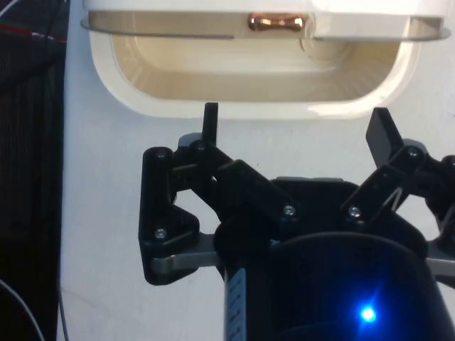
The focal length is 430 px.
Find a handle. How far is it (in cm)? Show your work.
Location: (275, 22)
Opposite edges: (248, 21), (304, 22)
Size in pixels = sqrt((304 - 248)^2 + (22 - 21)^2) = 56 px
Actual size ≈ 4.3 cm
Distance from the camera = focal length * actual size / size in pixels = 430 * 4.3 / 56 = 33.0 cm
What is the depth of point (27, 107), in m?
1.344
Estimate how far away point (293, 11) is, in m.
0.327
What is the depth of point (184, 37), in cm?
33.8
